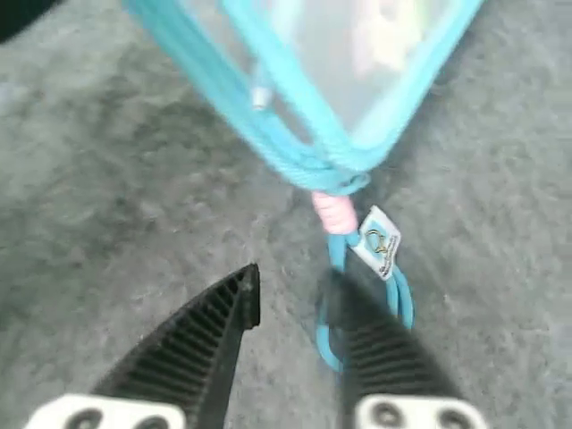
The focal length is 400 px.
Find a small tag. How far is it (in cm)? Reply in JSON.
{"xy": [380, 236], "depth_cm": 21.3}
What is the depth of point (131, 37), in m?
0.197
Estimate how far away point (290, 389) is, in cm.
20.4
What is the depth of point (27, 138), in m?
0.188
